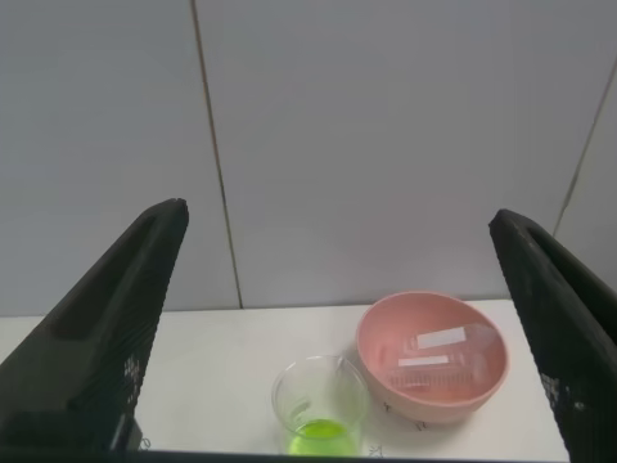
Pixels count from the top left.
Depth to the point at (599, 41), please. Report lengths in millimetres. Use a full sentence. The camera is separated from the point at (599, 41) by 396 mm.
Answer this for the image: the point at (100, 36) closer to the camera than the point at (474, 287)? yes
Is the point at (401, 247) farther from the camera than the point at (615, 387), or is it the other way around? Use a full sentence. Ranking the point at (401, 247) and the point at (615, 387) by depth, the farther comes out as the point at (401, 247).
